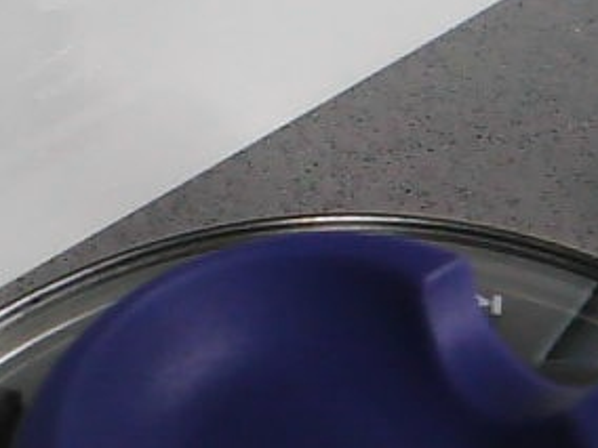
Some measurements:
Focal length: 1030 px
Give me the depth of the spot at column 131, row 409. In inches, please. Roughly is fine.
Answer:
Approximately 4 inches.
In terms of depth, which comes first from the camera: the spot at column 409, row 390 or the spot at column 411, row 118?
Answer:
The spot at column 409, row 390.
What's the length of the vector from the spot at column 131, row 409 to the spot at column 110, row 53 in inches? Roughly is fine.
Answer:
Approximately 13 inches.
